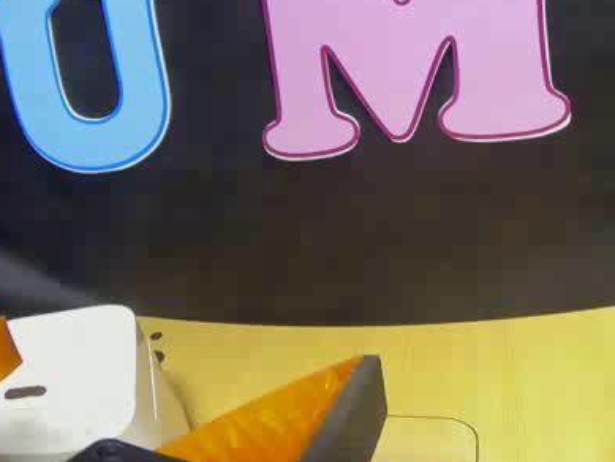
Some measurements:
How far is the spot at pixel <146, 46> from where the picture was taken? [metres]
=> 0.554
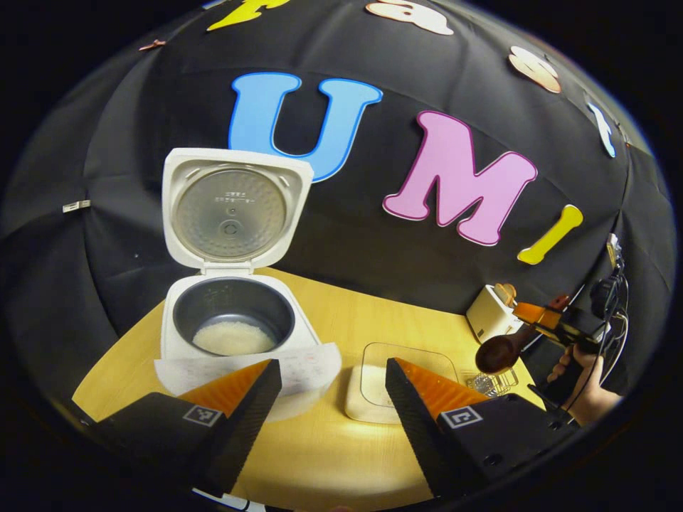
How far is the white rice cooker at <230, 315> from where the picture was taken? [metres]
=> 0.426
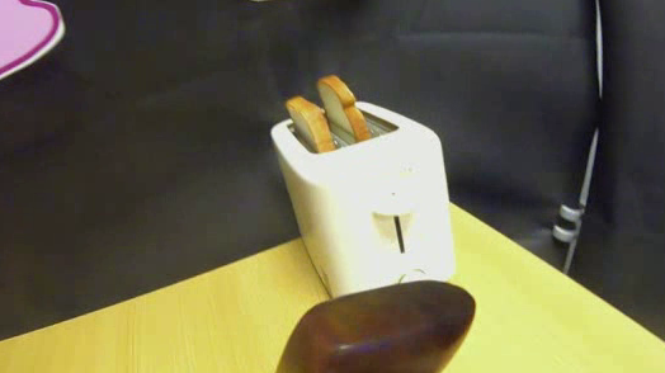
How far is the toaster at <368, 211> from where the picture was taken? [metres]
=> 0.297
